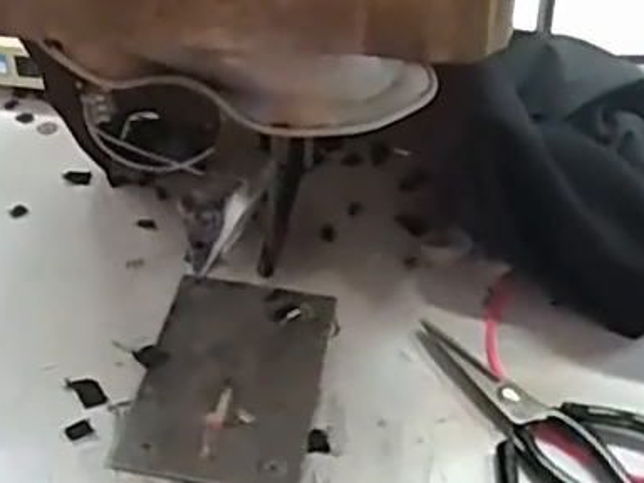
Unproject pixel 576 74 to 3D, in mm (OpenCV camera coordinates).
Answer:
(151, -100, 597)

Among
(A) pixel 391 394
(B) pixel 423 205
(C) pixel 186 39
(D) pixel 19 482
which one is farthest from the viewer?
(B) pixel 423 205

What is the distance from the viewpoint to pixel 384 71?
471 millimetres

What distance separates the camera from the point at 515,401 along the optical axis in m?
0.53

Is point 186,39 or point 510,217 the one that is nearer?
point 186,39

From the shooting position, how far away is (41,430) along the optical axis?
1.670 ft

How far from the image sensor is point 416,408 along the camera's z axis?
53.8cm

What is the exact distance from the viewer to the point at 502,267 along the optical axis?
60.8 centimetres

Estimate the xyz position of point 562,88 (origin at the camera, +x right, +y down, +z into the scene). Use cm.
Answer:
(14.2, -9.1, 59.1)

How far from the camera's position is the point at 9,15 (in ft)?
1.27

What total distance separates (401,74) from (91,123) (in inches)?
10.37

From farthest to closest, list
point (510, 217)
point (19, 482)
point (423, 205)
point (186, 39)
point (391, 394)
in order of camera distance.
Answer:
point (423, 205)
point (510, 217)
point (391, 394)
point (19, 482)
point (186, 39)

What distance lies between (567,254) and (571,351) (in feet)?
0.18

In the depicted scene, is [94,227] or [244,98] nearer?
[244,98]

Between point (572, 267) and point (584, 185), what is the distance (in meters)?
0.05

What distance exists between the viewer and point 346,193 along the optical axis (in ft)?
2.26

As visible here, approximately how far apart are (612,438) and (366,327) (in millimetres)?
144

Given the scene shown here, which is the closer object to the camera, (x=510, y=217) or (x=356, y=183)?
(x=510, y=217)

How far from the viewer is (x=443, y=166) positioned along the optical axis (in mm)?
689

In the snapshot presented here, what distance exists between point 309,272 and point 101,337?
0.435 feet

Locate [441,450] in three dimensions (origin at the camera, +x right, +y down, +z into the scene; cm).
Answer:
(6.0, 10.5, 51.5)

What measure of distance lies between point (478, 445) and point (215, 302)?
17.1cm

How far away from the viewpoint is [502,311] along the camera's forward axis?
23.38 inches
